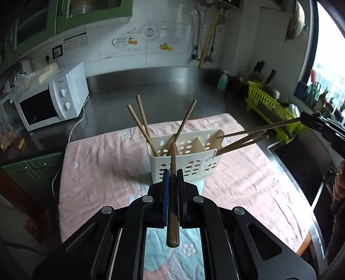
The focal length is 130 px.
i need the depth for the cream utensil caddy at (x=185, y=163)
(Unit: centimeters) 29.1 centimeters
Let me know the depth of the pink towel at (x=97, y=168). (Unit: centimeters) 37.2 centimeters
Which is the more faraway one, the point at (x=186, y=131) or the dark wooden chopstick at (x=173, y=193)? the point at (x=186, y=131)
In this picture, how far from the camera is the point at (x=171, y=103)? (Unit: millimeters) 723 millimeters
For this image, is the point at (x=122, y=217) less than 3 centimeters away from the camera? no
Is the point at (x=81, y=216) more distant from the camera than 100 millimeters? yes
